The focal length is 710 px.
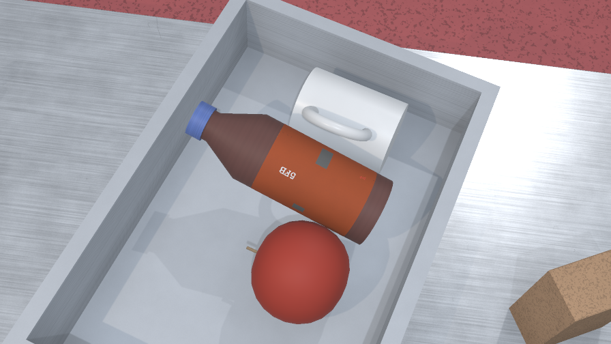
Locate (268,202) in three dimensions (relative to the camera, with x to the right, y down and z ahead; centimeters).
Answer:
(-3.4, 2.8, 65.1)

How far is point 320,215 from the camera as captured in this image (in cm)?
56.9

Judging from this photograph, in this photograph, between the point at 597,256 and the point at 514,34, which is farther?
the point at 514,34

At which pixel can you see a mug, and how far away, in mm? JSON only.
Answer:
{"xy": [350, 110], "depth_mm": 623}

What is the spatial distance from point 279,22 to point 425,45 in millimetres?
1216

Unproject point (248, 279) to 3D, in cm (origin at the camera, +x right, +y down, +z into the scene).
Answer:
(-4.9, 9.3, 61.6)

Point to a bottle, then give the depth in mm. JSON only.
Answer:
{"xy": [294, 170], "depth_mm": 557}

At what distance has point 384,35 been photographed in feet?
6.03

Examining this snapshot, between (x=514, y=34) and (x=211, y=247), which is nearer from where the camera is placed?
(x=211, y=247)

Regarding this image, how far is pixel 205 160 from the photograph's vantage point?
66.7cm

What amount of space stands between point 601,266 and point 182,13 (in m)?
1.48

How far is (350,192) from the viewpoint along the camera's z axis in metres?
0.56

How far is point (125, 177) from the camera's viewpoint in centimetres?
57.4

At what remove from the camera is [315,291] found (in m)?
0.54

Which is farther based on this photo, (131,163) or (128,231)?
(128,231)

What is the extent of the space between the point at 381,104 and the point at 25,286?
34.3 cm

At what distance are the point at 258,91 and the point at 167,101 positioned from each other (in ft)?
0.40

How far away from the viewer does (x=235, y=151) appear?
56.0 centimetres

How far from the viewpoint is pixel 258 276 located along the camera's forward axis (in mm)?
553
